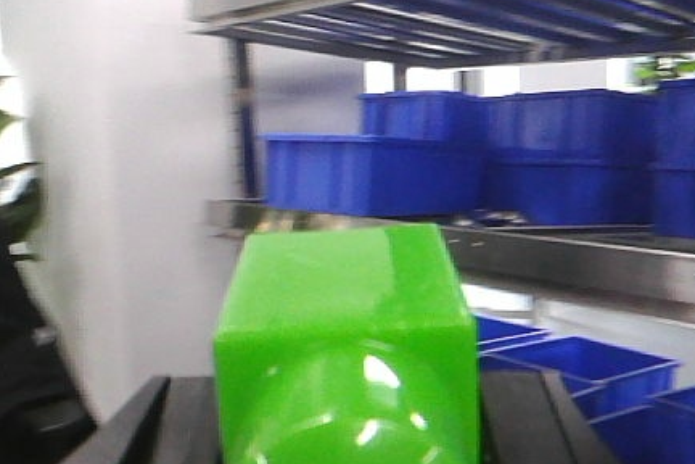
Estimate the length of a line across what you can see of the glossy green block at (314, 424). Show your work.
Actual size ≈ 3.0 cm
Edges: (219, 426), (481, 422)
Size in pixels = √((481 − 219)² + (426 − 422)²) = 262 px
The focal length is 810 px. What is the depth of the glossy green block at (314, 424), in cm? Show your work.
Depth = focal length × actual size ÷ size in pixels = 810 × 3.0 ÷ 262 = 9.3 cm
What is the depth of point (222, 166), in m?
2.262
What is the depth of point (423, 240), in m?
0.115
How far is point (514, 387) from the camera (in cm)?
10.7
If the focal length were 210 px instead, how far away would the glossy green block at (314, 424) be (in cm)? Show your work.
Depth = focal length × actual size ÷ size in pixels = 210 × 3.0 ÷ 262 = 2.4 cm
